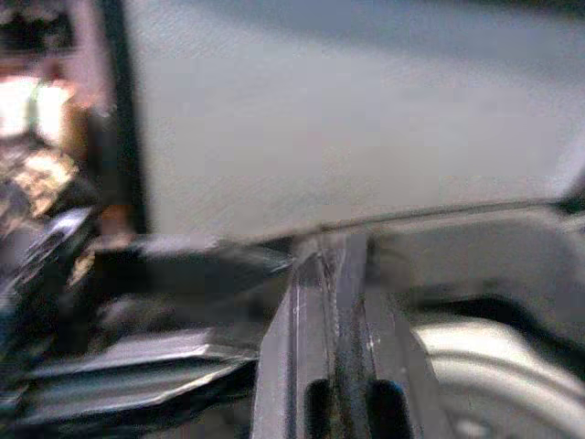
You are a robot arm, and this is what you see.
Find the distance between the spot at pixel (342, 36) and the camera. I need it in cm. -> 36.3
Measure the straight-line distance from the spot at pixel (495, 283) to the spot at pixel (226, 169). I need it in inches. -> 11.4
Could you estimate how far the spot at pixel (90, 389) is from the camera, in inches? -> 3.8
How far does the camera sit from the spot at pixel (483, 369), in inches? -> 13.9
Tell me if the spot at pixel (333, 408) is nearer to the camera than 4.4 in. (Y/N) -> Y
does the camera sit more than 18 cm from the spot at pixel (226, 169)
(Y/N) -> Y
